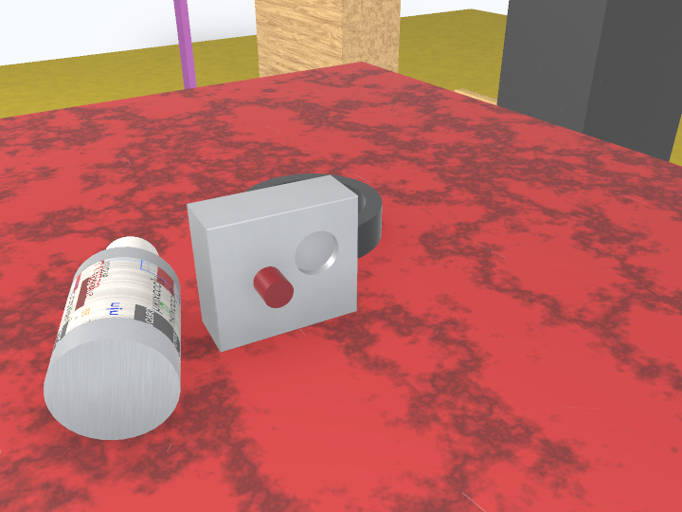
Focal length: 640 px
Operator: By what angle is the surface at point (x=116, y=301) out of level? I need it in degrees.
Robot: Around 7°
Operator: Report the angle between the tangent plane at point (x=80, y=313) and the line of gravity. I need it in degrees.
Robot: Around 65°
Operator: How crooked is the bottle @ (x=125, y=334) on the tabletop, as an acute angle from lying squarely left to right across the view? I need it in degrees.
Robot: Around 78°
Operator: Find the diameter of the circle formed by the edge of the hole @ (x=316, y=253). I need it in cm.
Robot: Around 2.5 centimeters
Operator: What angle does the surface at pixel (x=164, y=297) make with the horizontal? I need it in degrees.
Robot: Around 54°
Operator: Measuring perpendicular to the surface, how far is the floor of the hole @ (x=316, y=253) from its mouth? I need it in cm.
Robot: Around 0.5 centimeters
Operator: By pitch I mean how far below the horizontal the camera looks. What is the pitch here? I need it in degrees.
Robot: Around 29°
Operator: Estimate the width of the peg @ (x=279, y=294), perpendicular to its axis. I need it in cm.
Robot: Around 1.6 centimeters
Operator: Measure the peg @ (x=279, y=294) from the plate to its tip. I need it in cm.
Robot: Around 1.5 centimeters
